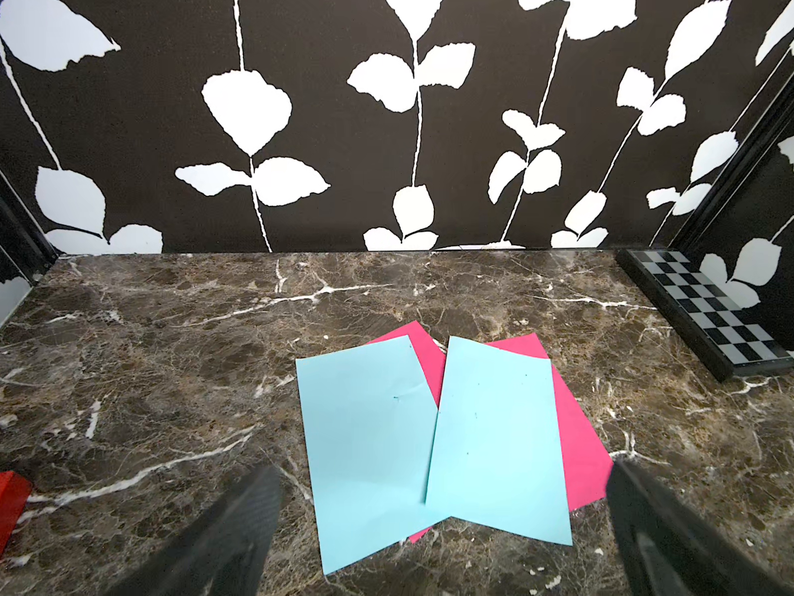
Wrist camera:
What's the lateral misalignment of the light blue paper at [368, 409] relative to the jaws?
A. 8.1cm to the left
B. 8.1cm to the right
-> A. 8.1cm to the left
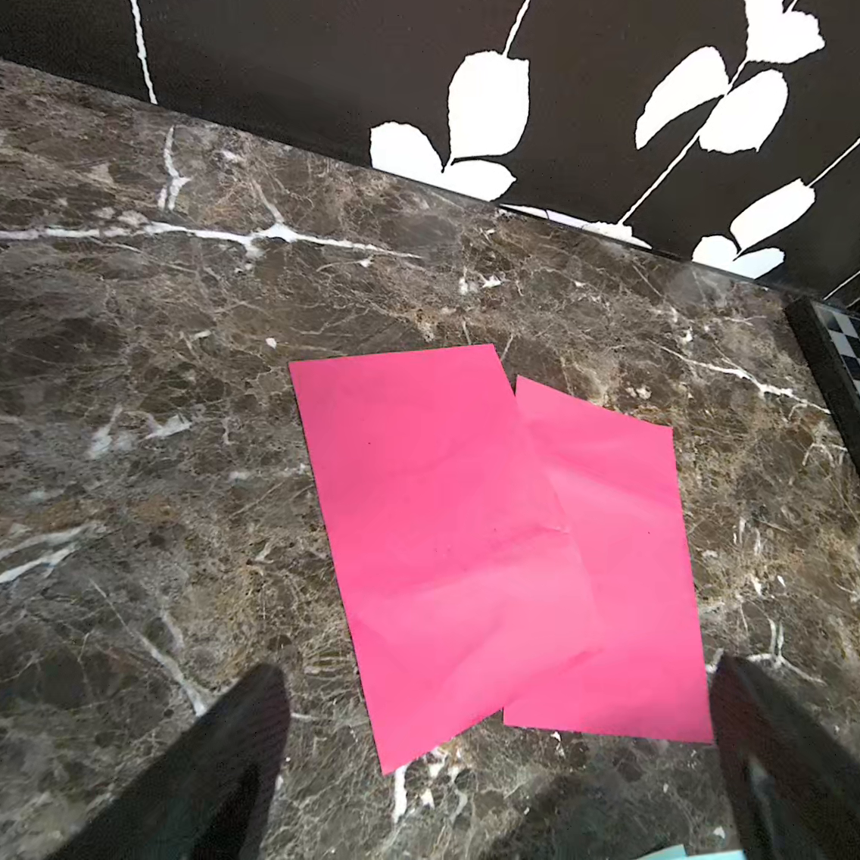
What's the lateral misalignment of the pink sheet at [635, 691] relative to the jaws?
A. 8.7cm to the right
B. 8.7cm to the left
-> A. 8.7cm to the right
